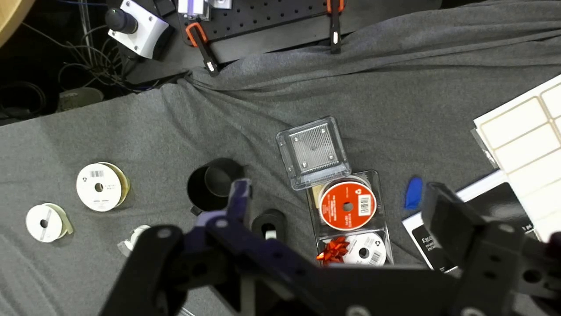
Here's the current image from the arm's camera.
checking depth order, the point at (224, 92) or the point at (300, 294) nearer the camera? The point at (300, 294)
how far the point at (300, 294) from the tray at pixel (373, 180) 22 inches
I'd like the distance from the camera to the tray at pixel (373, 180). 24 inches
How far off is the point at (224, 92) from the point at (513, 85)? 20 inches
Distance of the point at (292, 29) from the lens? 23 inches
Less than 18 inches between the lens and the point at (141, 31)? No
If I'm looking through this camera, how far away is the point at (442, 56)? 22 inches
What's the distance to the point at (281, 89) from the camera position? 24 inches
